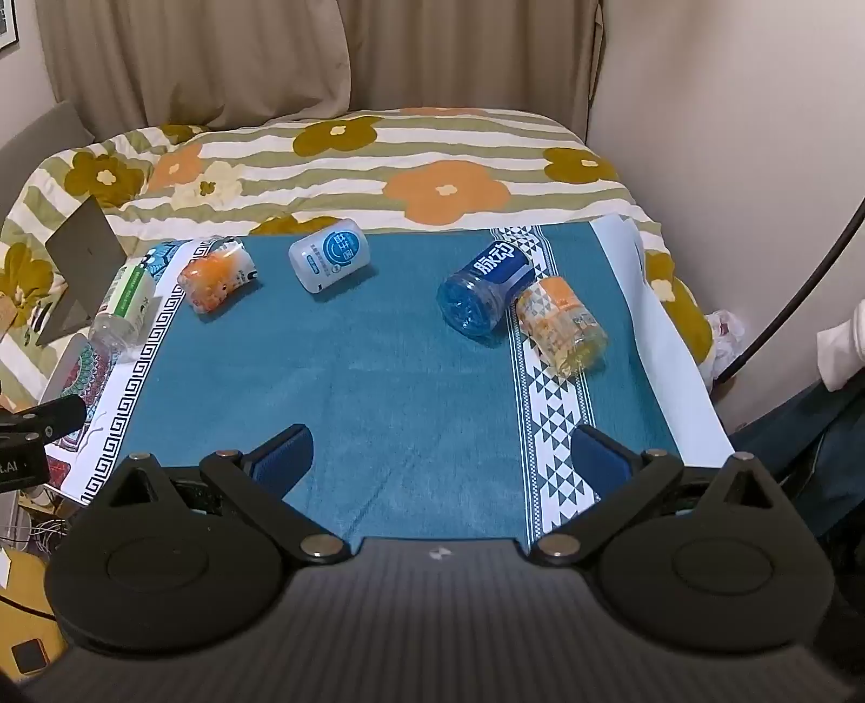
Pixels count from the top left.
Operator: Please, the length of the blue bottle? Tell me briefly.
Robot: The maximum extent of the blue bottle is roughly 10.2cm.
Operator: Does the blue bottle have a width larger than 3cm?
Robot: Yep
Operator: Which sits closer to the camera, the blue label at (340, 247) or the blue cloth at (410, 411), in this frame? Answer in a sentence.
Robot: Out of the blue label at (340, 247) and the blue cloth at (410, 411), closest to the camera is the blue cloth.
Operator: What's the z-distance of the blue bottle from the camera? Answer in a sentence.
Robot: The blue bottle has a depth from the camera of 36.3cm.
